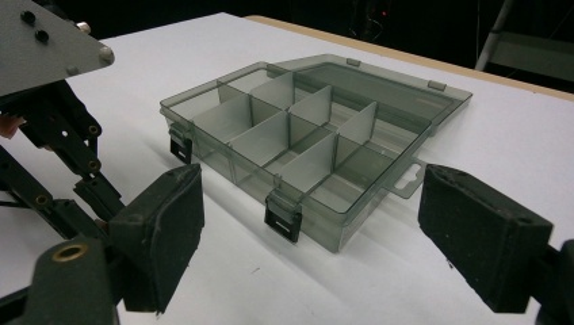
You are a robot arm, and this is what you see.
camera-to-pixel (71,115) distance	176 mm
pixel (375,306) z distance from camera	161 mm
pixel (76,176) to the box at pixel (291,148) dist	184 mm
